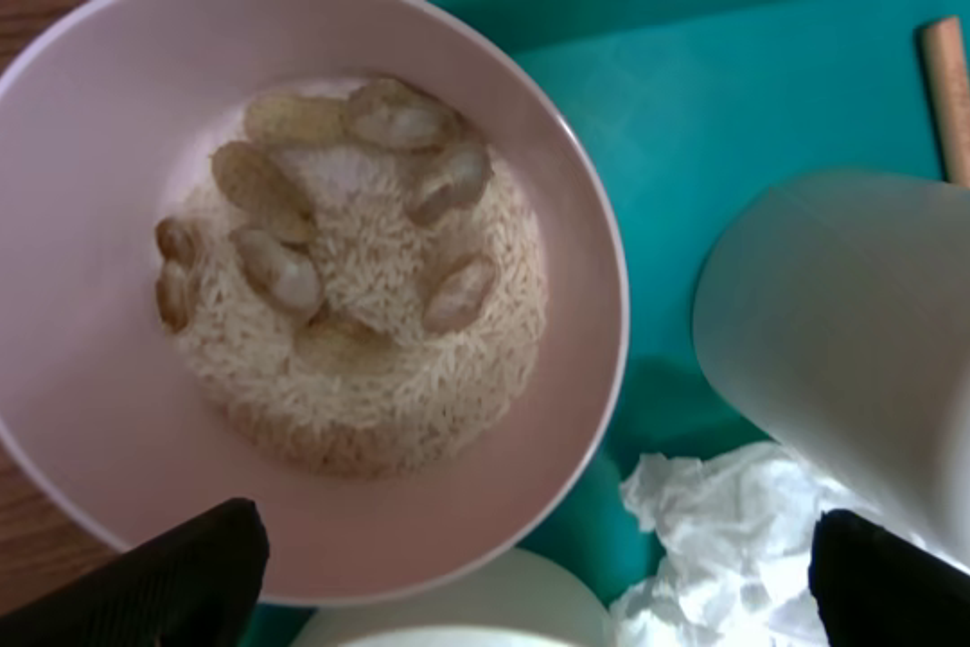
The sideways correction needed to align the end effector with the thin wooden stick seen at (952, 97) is 10.3 cm to the right.
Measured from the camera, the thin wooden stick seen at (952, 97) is 14.4 cm away.
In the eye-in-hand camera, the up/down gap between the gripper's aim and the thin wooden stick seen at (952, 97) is 6.0 cm up.
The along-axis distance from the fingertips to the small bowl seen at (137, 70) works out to 4.2 cm.
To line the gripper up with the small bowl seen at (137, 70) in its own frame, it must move 6.8 cm up.
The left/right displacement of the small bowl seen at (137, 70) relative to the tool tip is 7.1 cm to the left.
